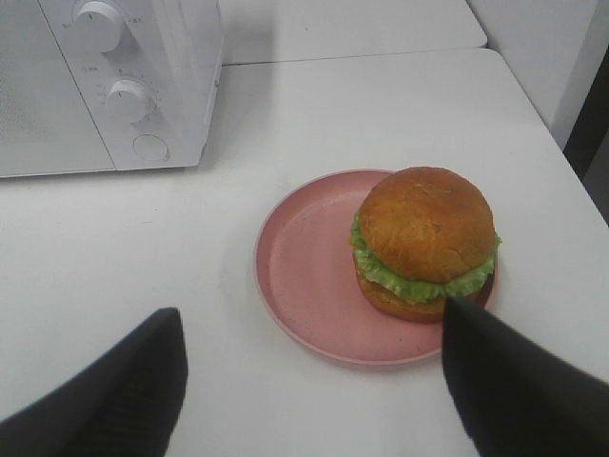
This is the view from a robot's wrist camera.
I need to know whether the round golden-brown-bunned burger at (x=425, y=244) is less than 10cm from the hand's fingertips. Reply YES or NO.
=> NO
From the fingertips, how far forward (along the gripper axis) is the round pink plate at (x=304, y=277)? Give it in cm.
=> 27.3cm
